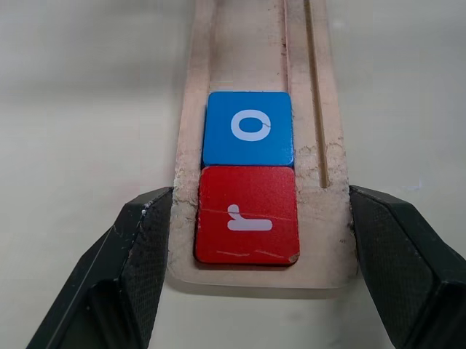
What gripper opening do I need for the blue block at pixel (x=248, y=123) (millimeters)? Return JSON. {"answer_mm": 31}
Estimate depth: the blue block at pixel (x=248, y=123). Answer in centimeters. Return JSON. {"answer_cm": 10.6}
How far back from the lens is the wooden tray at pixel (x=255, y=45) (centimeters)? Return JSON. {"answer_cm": 13.1}
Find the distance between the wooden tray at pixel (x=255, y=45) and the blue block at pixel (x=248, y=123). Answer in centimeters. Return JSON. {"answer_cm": 4.8}
